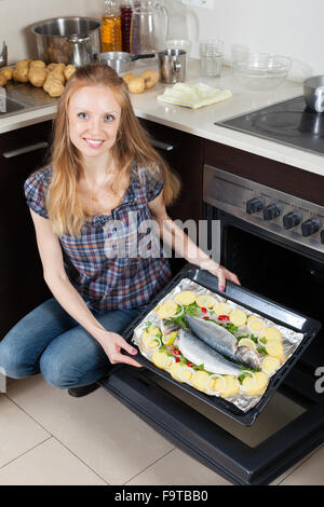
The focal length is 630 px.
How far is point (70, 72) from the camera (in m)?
2.02
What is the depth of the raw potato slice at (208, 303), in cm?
169.1
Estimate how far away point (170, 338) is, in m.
1.59
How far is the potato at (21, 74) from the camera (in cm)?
210.2
